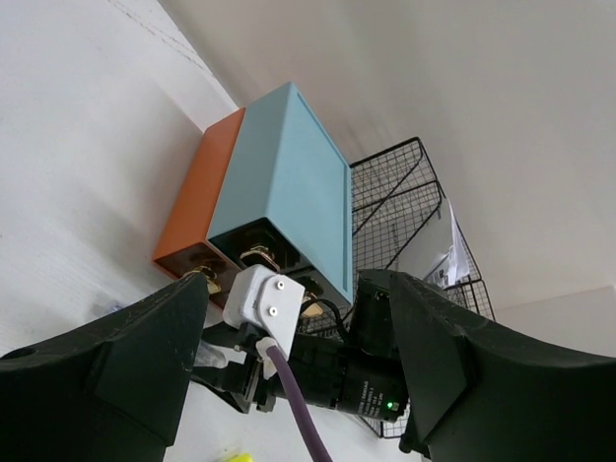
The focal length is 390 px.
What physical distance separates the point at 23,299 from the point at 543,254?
92.4cm

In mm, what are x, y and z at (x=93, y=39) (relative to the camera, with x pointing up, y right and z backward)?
(205, -230, -414)

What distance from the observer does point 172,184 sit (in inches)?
17.77

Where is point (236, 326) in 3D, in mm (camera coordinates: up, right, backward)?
(-63, -47, -253)

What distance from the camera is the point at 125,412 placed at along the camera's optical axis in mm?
84

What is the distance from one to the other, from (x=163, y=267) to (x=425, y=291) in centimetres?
33.2

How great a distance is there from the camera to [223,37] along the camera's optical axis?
0.588 meters

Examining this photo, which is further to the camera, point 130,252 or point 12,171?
point 130,252

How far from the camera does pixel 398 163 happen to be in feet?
2.283

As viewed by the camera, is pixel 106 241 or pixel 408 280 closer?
pixel 408 280

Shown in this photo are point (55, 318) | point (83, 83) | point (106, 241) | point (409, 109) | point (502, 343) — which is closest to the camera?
point (502, 343)

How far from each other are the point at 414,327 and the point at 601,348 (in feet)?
3.157

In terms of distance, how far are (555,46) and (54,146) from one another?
64.3cm

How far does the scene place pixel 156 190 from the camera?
0.425 meters

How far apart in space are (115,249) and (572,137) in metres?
0.710

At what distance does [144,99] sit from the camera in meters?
0.454

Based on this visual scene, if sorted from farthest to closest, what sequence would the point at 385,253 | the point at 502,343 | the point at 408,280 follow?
the point at 385,253 > the point at 408,280 > the point at 502,343

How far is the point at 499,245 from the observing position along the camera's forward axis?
0.838 m

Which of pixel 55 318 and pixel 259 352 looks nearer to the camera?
pixel 259 352

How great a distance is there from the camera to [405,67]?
1.940 ft

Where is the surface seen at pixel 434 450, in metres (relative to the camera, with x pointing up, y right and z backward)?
(-0.056, 0.032, -0.096)

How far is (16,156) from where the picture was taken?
306mm

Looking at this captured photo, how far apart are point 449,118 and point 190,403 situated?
0.569 m
